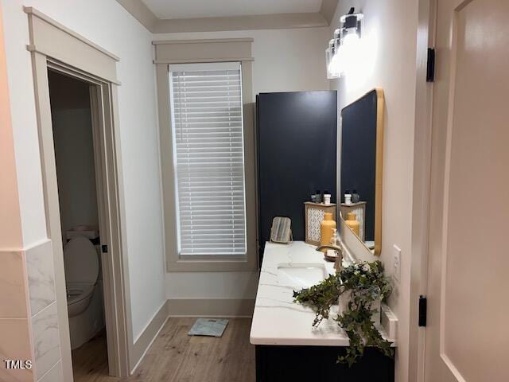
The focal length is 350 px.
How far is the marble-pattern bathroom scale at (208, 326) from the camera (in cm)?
303.9
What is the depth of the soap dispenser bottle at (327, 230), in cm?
244.1
